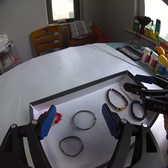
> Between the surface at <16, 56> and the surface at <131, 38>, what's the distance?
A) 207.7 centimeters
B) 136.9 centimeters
B
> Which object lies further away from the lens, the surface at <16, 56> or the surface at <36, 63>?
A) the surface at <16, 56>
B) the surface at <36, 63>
A
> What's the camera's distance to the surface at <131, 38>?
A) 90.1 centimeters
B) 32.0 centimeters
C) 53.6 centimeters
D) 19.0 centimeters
C
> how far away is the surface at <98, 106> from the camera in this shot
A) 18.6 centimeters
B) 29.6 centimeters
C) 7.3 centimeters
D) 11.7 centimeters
A
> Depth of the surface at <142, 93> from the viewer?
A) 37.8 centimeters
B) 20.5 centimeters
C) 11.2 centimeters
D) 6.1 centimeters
C
